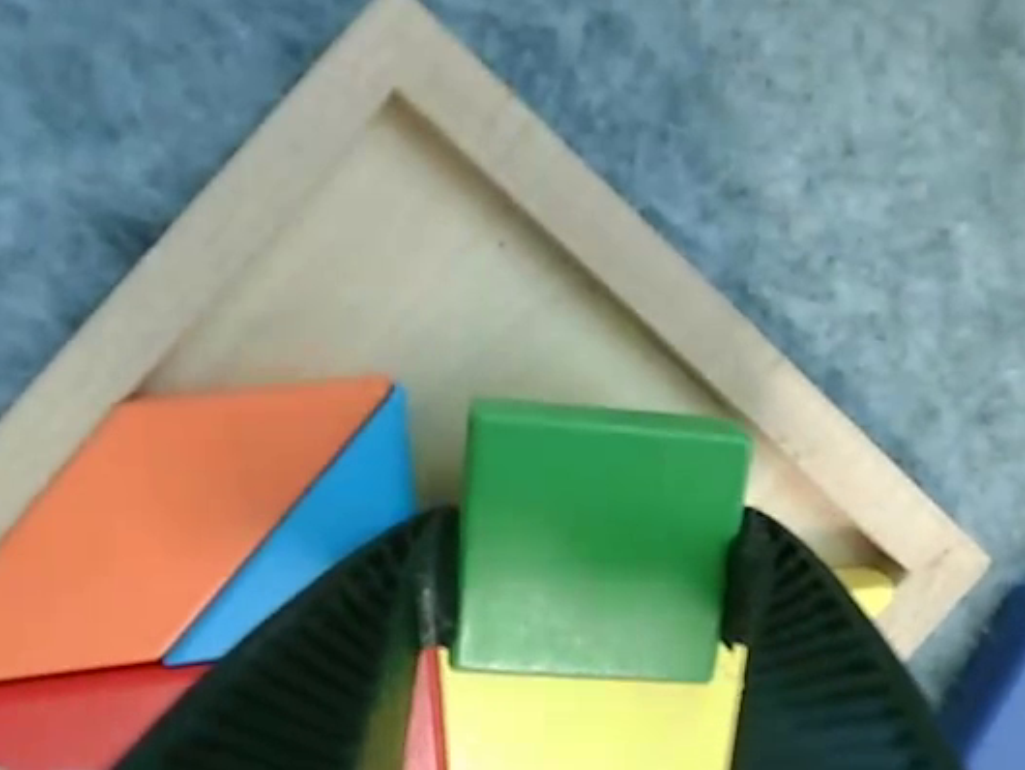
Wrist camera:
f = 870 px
1. Sweeping your gaze down the frame from its upper edge, which would you notice first, the green square or the red triangle @ (37, 728)?
the green square
2. Which half of the photo could be discarded by mistake without losing the red triangle @ (37, 728), left or right?
right
3. In this photo, which way should my eyes move to go from the red triangle @ (37, 728) to the green square, right or left?
right
4. If you trim the photo inward from its right edge, which gets cut off first, the green square or the blue triangle @ (360, 498)?
the green square
